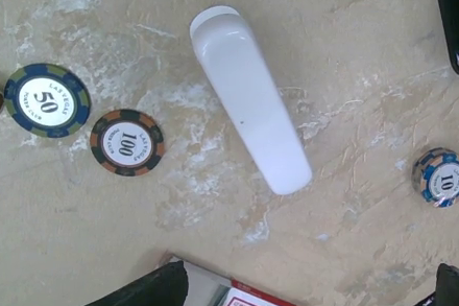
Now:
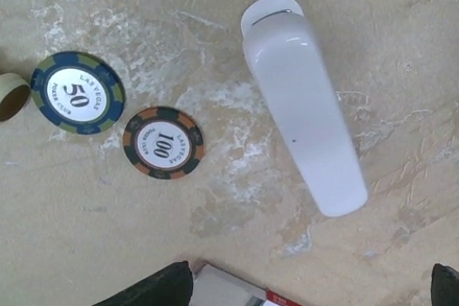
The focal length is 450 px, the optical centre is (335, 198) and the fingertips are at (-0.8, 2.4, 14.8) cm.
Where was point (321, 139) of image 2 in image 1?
[265, 118]
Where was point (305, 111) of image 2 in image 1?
[248, 95]
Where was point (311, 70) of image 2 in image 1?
[251, 59]
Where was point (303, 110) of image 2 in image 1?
[247, 95]
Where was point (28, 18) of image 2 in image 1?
[1, 35]
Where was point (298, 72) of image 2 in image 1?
[241, 61]
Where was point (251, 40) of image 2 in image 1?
[198, 37]
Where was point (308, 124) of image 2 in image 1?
[253, 107]
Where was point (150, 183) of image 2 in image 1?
[117, 181]
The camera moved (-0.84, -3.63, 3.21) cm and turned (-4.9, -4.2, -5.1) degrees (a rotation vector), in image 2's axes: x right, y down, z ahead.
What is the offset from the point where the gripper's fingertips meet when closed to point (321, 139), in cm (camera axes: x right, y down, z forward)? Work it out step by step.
Match in image 1: (265, 118)
Lens distortion: small
Without the rotation = (265, 118) rotated by (4.9, 4.2, 5.1) degrees = (307, 74)
Disparity in y = 74 − 139 = -65 px
Pixels from centre = 74 − 198 = -124 px
Depth = (focal length × move down − pixels from centre × move ahead) / disparity = (450 × (-3.63) − (-124) × 3.21) / (-65) = (-1633.5 − (-398.04)) / (-65) = -1235.46 / (-65) = 19.0 cm
Right of the camera = (x − centre x) × depth / focal length = (321 − 335) × 19.0 / 450 = -0.6 cm
Down from the camera = (y − centre y) × depth / focal length = (139 − 198) × 19.0 / 450 = -2.5 cm
Offset = (right, down, depth) − fingertips = (-0.6, -2.5, 19.0) − (-0.8, 2.4, 14.8) = (0.2, -4.9, 4.2) cm
Is that point where the fingertips would close? no
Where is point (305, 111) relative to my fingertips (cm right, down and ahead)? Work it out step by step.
Match in image 1: (248, 95)
Lens distortion: small
Without the rotation = (248, 95) rotated by (4.9, 4.2, 5.1) degrees = (291, 49)
Disparity in y = 49 − 111 = -62 px
Pixels from centre = 49 − 198 = -149 px
Depth = (focal length × move down − pixels from centre × move ahead) / disparity = (450 × (-3.63) − (-149) × 3.21) / (-62) = (-1633.5 − (-478.29)) / (-62) = -1155.21 / (-62) = 18.6 cm
Right of the camera = (x − centre x) × depth / focal length = (305 − 335) × 18.6 / 450 = -1.2 cm
Down from the camera = (y − centre y) × depth / focal length = (111 − 198) × 18.6 / 450 = -3.6 cm
Offset = (right, down, depth) − fingertips = (-1.2, -3.6, 18.6) − (-0.8, 2.4, 14.8) = (-0.4, -6.0, 3.8) cm
Is that point where the fingertips would close? no
